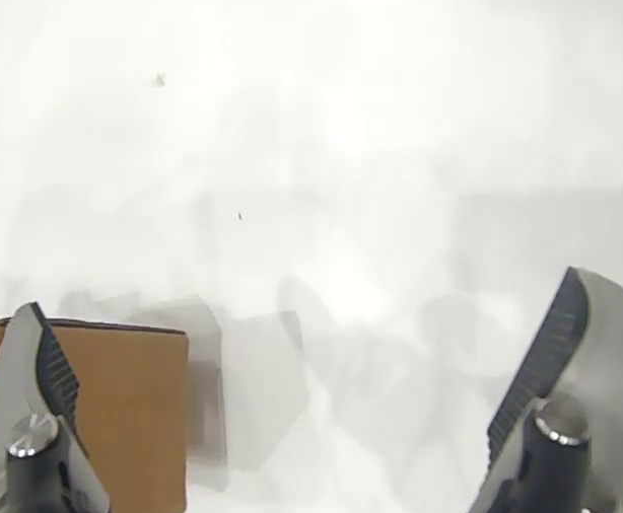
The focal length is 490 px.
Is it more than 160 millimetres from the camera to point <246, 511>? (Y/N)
Y

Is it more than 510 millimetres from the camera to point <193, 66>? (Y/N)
N

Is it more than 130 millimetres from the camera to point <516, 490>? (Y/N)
N

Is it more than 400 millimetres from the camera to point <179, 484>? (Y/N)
N

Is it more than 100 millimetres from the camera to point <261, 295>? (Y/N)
Y

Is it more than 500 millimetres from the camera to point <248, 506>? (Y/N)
N

